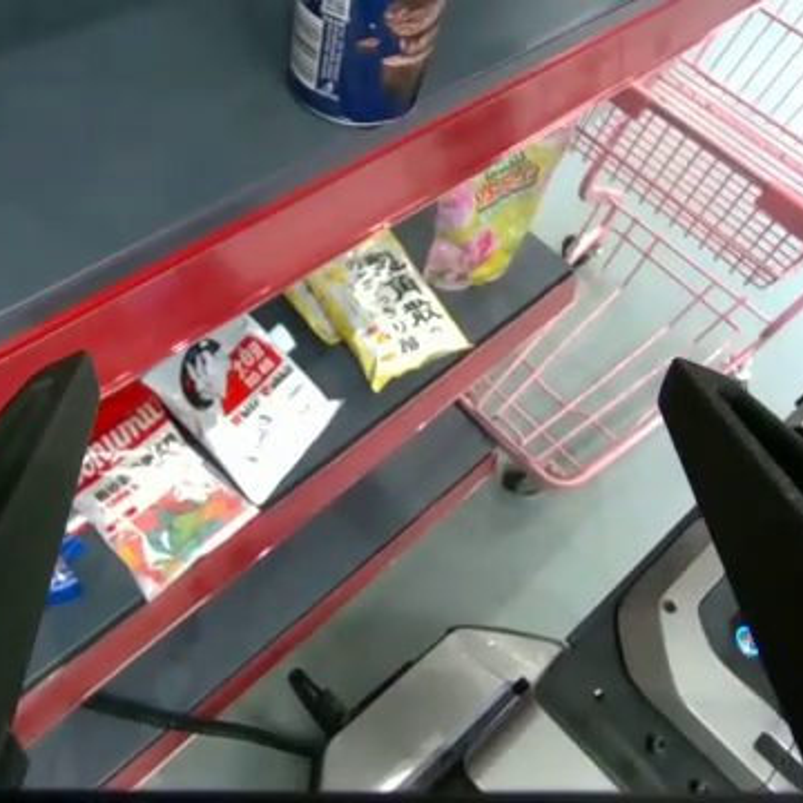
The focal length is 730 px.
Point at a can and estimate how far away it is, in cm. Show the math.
Pixel: (362, 41)
Edges: (291, 63), (424, 63)
Span in pixels = 424 - 291 = 133 px
Real span ≈ 6.1 cm
Distance from the camera = focal length * real span / span in pixels = 730 * 6.1 / 133 = 33.5 cm
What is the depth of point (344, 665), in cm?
115.5
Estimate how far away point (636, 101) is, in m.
0.759
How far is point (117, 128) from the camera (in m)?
0.317
